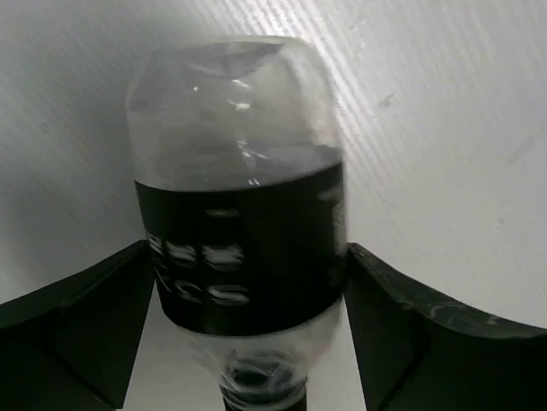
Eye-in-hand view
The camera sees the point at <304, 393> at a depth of 0.146 m.
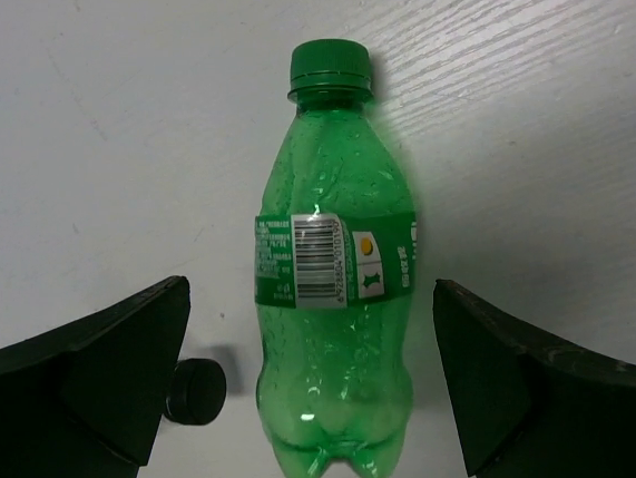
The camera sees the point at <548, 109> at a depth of 0.156 m.
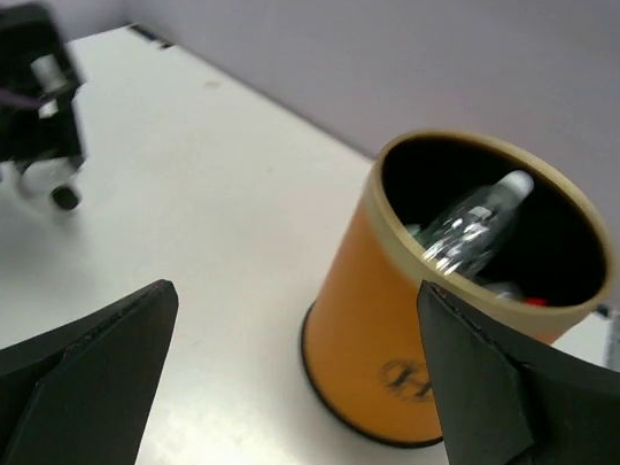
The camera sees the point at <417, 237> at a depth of 0.425 m.
